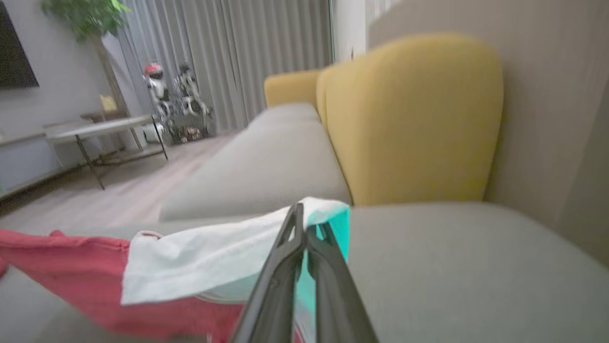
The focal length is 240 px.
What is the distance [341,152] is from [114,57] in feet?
12.81

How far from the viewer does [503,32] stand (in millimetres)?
511

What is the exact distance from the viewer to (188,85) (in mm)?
3261

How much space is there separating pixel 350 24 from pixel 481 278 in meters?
2.33

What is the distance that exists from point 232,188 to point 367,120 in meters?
0.41

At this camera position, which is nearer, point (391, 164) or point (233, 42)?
point (391, 164)

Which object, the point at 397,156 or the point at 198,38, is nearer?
the point at 397,156

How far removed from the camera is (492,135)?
51.5cm

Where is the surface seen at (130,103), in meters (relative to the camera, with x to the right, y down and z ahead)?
(-2.526, -0.986, 3.463)

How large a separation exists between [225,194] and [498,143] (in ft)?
2.26

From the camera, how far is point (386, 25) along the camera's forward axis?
1.26 metres

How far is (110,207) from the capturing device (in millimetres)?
1516

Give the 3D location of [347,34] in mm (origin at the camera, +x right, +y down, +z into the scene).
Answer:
(397, -1268, 2291)

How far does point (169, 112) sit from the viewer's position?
135.46 inches

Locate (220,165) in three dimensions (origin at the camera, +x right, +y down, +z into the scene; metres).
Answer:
(-0.306, -0.019, 0.871)

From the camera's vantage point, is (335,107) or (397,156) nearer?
(397,156)

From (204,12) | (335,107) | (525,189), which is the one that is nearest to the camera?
(525,189)

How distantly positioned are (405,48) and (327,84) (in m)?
0.95

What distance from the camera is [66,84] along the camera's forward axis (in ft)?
8.40

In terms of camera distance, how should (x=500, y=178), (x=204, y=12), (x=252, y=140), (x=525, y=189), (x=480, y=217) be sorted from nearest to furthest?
(x=480, y=217)
(x=525, y=189)
(x=500, y=178)
(x=252, y=140)
(x=204, y=12)

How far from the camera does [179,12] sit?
3355 mm

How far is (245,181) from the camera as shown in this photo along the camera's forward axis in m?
0.71

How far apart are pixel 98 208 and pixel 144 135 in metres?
2.10
